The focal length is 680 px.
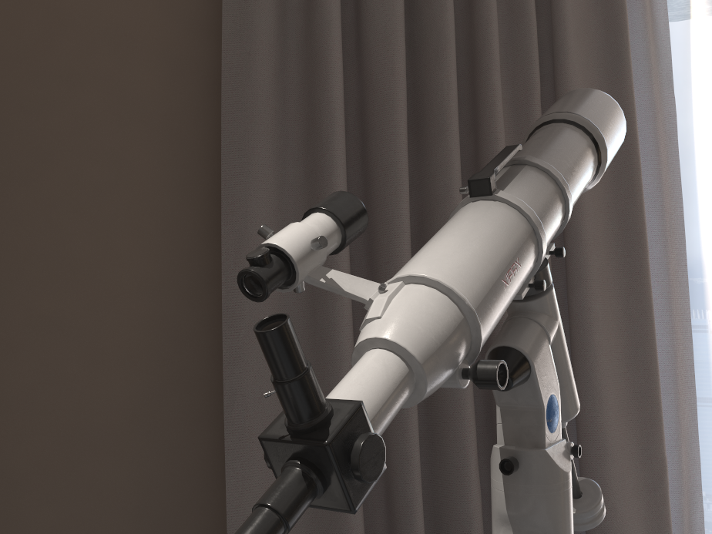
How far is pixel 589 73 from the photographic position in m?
1.46

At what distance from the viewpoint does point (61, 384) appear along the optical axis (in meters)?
1.30

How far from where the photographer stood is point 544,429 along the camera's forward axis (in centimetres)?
71

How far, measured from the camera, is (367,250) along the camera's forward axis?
1.36 metres

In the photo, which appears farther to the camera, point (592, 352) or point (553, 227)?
point (592, 352)

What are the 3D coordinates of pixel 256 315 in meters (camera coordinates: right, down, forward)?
(-0.18, 0.09, 1.28)

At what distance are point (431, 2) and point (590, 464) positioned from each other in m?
0.98

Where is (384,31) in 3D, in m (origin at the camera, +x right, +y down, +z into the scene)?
(0.06, -0.47, 1.33)

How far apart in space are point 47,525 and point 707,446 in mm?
1419

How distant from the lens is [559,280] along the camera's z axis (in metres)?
1.47

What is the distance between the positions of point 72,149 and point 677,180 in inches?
51.2

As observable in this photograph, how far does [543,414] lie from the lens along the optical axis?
0.71 m

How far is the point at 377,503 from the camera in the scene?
4.36 feet

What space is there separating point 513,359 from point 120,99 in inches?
39.1

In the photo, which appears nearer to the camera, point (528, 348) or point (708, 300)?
point (528, 348)

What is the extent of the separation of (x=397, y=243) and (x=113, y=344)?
21.9 inches

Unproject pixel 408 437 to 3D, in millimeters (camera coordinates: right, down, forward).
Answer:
(97, 312, 1249)

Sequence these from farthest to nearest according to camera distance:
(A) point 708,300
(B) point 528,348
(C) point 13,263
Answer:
1. (A) point 708,300
2. (C) point 13,263
3. (B) point 528,348

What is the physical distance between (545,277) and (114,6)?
1052mm

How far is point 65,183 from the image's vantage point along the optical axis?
4.33ft

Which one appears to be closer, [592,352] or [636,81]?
[592,352]

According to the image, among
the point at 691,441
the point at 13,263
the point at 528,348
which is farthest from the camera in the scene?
the point at 691,441

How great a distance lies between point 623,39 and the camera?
1452 millimetres
